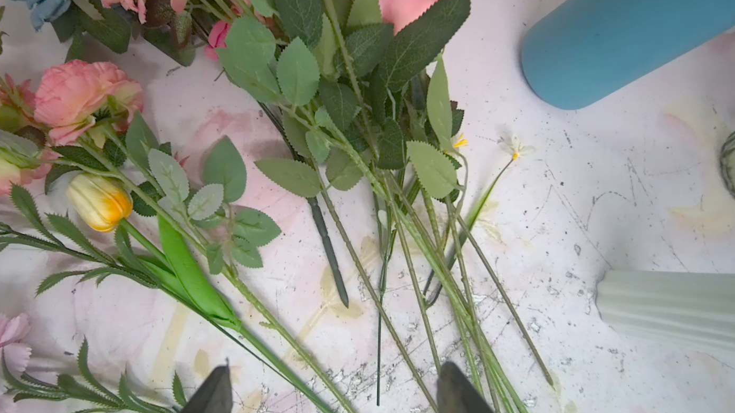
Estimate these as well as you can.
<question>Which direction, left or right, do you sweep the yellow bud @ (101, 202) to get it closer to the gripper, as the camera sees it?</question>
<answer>right</answer>
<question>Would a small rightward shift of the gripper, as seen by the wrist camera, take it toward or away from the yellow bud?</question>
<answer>away from</answer>
